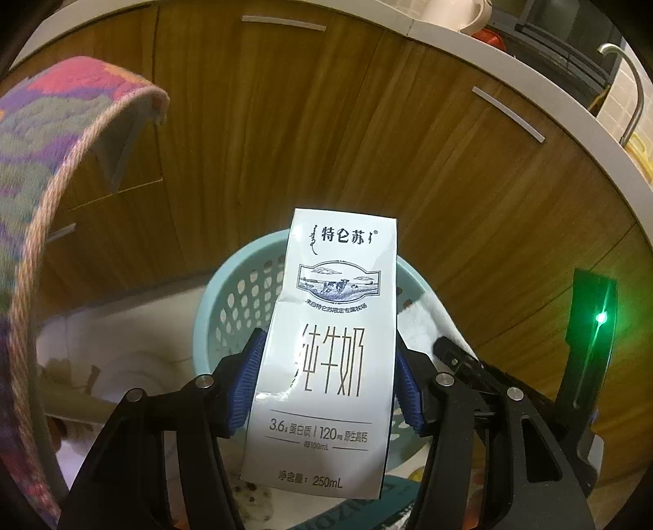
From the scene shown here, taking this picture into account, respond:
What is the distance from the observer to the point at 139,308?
619 mm

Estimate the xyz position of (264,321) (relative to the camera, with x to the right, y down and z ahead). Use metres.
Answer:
(-0.093, 0.078, 0.364)

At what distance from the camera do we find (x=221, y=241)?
2.025 feet

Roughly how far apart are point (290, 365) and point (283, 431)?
2.6cm

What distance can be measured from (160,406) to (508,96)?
0.49m

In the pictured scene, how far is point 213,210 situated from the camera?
0.52m

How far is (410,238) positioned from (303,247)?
451 mm

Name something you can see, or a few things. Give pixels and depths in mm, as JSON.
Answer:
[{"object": "white towel", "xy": [433, 326], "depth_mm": 278}, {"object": "white milk carton", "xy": [331, 294], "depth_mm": 106}, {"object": "light blue perforated basket", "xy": [229, 294], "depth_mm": 244}]

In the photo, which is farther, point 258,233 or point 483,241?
point 258,233

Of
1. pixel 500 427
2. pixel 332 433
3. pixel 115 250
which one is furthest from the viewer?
pixel 115 250

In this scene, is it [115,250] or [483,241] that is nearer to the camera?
[483,241]

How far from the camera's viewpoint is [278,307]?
0.341 feet

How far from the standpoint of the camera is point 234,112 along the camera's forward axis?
14.10 inches

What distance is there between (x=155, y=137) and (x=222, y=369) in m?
0.43

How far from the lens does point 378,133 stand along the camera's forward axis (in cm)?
50.2

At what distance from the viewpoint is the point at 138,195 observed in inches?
14.76

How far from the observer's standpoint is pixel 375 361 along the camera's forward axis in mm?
92

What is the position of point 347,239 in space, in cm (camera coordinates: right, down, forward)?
(1.0, -1.4, 11.7)
